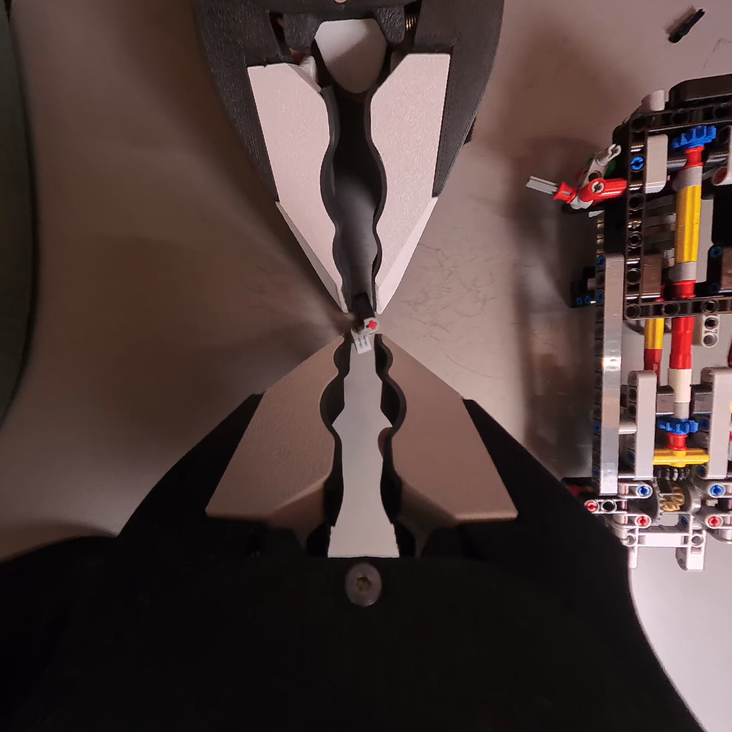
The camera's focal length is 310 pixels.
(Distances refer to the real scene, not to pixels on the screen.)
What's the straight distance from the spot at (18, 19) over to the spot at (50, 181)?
The distance is about 3.2 in.
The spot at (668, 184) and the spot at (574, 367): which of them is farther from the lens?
The spot at (574, 367) lies farther out.
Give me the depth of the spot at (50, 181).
Maybe 6.4 in.
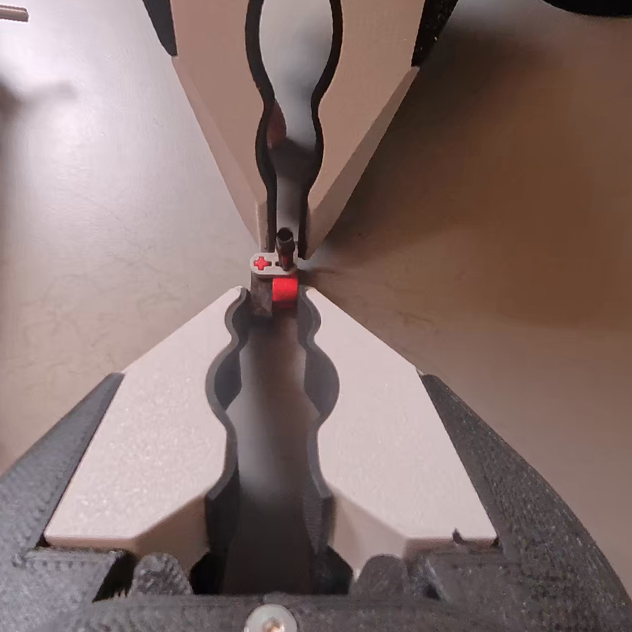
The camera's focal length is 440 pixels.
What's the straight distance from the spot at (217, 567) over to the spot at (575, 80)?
The distance is about 8.9 in.
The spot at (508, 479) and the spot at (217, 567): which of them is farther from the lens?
The spot at (217, 567) lies farther out.
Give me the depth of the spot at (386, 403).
Maybe 3.5 in.
